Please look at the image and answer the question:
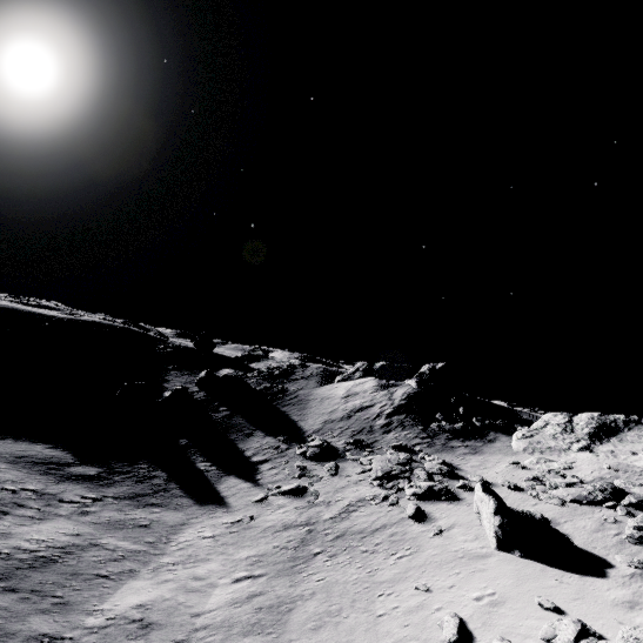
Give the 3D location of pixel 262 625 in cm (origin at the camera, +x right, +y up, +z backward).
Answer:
(-210, -1083, -1381)

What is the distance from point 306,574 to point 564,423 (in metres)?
23.2

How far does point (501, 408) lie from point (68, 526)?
34477 mm

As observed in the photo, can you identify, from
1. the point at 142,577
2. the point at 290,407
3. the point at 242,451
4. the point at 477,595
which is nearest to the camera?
the point at 477,595

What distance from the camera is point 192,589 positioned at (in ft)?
52.2

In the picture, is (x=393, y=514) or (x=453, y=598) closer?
(x=453, y=598)

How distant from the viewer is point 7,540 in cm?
1632

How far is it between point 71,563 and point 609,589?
2037 centimetres

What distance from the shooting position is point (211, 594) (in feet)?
51.9

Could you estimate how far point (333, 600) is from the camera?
15073mm

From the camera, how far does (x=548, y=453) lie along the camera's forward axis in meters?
26.7

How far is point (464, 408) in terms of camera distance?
3406 centimetres

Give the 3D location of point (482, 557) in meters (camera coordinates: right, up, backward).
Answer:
(6.65, -9.87, -16.27)

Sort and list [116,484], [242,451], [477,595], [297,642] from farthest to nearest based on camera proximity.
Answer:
[242,451] > [116,484] > [477,595] > [297,642]

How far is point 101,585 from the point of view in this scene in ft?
50.2

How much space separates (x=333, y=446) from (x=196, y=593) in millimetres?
16027

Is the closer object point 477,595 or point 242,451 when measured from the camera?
point 477,595

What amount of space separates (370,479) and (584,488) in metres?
11.4

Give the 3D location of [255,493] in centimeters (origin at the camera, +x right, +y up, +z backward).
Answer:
(-428, -1116, -2470)

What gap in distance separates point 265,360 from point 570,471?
39.2 metres

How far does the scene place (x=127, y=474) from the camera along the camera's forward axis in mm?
25626

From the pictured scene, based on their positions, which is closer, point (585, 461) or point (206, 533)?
point (206, 533)

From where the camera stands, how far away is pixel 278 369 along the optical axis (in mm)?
48955
